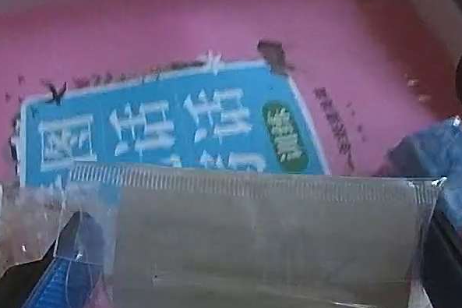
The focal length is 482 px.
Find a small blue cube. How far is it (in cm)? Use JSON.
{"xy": [452, 163], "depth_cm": 17.3}
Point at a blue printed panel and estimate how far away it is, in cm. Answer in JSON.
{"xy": [172, 132], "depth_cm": 19.4}
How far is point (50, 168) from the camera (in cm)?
17.7
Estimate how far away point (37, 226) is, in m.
0.138
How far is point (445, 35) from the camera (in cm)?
24.7
